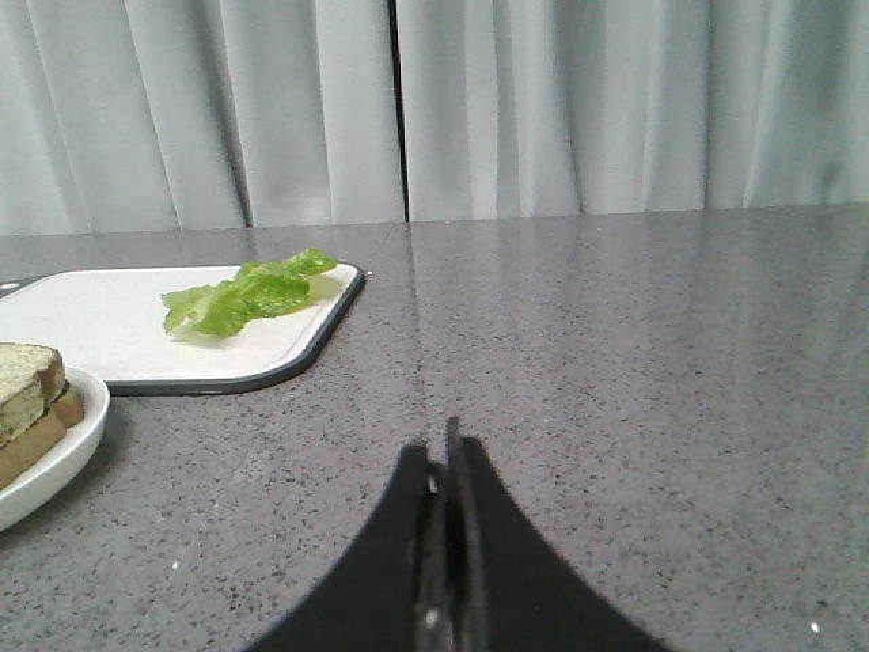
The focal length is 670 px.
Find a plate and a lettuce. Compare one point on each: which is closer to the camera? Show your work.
Plate: at (29, 492), depth ≈ 28.2 cm
Lettuce: at (261, 291), depth ≈ 50.9 cm
Depths: 28.2 < 50.9
Closer: plate
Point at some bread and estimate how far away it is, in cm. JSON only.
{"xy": [41, 404], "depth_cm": 33.5}
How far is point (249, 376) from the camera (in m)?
0.395
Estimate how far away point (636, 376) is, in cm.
38.2
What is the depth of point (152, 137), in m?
0.779
